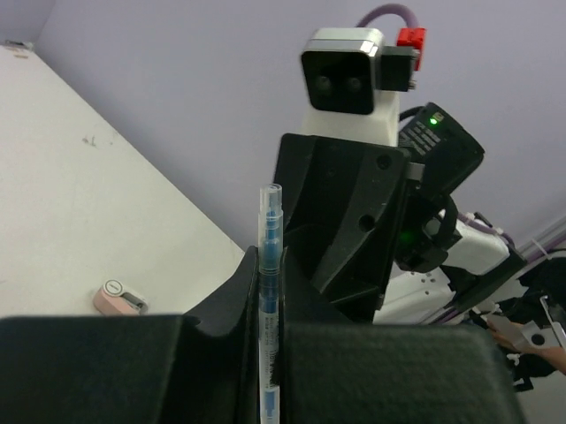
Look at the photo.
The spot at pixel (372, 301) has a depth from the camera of 19.2 cm.
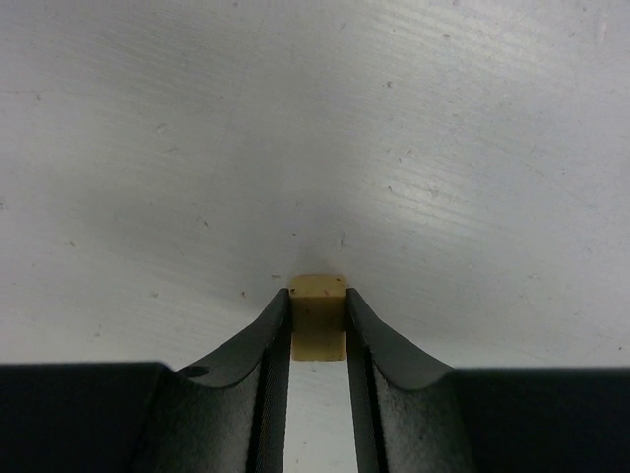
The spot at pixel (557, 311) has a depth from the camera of 16.1 cm.
